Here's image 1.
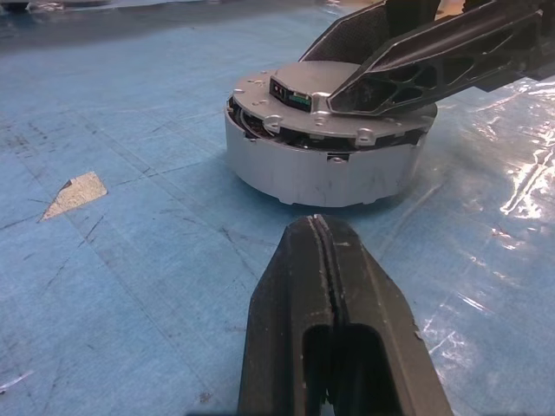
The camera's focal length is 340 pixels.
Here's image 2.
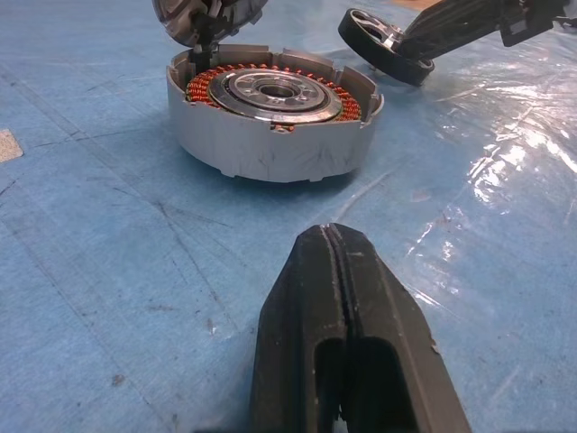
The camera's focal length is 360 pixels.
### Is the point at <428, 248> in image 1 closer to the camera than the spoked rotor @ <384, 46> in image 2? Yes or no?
Yes.

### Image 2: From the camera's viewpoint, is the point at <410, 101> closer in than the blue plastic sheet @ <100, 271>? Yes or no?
No.

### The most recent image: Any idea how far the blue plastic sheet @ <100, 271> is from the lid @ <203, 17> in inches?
~4.7 in.

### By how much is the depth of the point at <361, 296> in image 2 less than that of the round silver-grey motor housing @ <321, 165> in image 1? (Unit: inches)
2.5 in.

